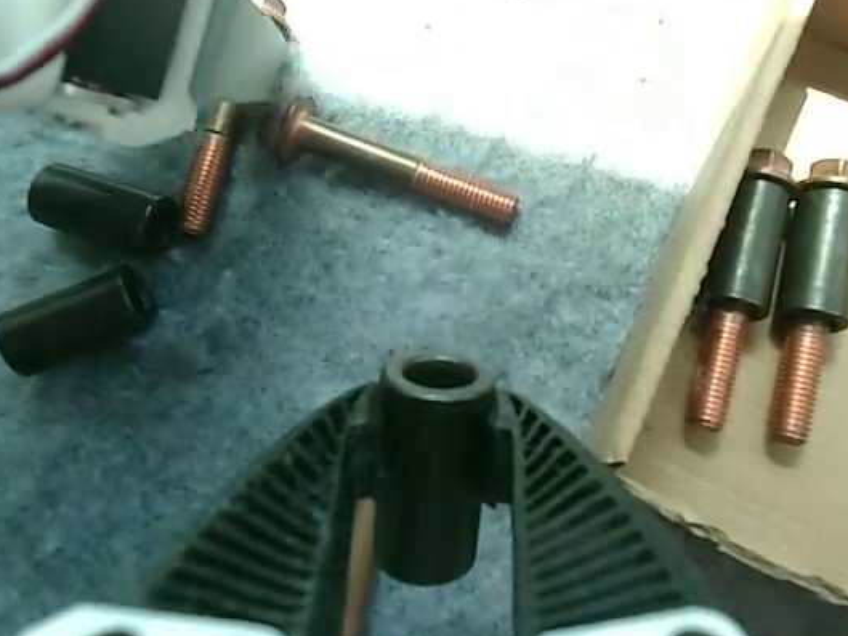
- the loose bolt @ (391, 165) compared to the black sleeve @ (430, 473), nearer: black sleeve
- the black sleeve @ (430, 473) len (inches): 1.4
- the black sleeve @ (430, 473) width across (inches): 0.8
